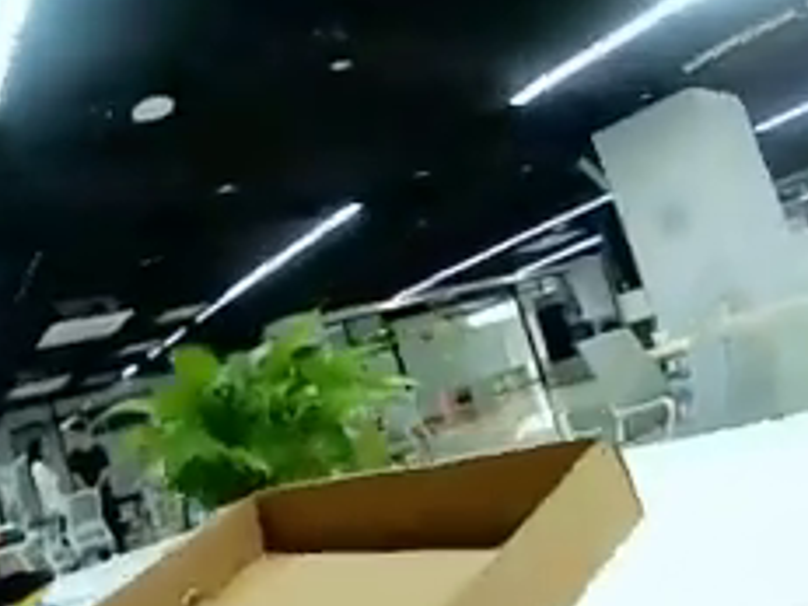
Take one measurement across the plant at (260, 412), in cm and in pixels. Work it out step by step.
Real span ≈ 34.1 cm
Endpoints: (137, 444), (395, 378)
Apparent span = √((395 - 137)² + (444 - 378)²) = 266 px
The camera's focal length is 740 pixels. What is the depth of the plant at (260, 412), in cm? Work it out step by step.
Distance = focal length · real span / apparent span = 740 · 34.1 / 266 = 94.9 cm
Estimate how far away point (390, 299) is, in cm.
538.8
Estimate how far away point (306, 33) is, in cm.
309.0
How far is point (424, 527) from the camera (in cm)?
38.5
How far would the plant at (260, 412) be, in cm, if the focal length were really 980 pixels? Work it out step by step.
Distance = focal length · real span / apparent span = 980 · 34.1 / 266 = 125.6 cm
